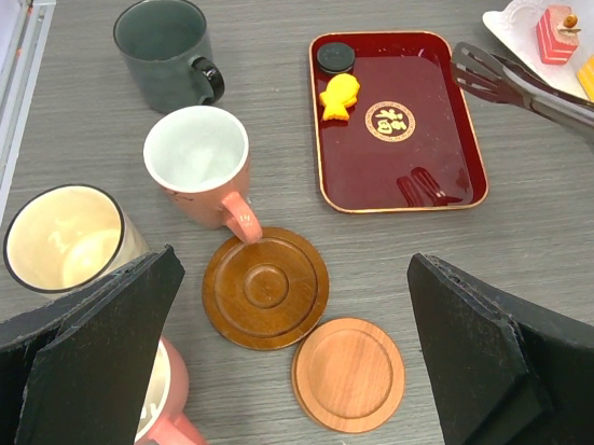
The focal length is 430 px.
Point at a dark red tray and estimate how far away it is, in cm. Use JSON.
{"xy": [424, 166], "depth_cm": 44.2}
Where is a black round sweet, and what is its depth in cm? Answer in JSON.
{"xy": [335, 56], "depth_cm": 49.3}
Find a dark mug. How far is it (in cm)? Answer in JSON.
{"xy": [161, 32], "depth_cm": 44.6}
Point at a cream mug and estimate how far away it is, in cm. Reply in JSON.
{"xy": [71, 234], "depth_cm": 35.8}
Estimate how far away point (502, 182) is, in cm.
43.9
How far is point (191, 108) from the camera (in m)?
0.346
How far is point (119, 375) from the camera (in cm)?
10.5
